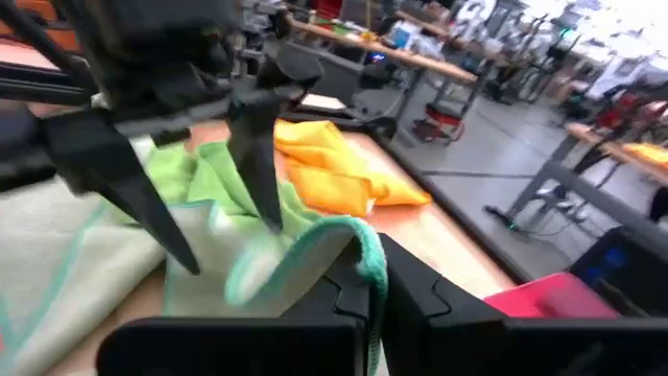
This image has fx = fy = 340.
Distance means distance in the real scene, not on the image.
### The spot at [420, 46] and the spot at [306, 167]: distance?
2.75 m.

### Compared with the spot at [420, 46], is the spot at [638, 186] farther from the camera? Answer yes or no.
No.

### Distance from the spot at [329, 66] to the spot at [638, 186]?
2.29 m.

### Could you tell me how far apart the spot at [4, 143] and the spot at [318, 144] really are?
0.42 m.

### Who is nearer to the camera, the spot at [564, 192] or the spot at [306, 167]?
The spot at [306, 167].

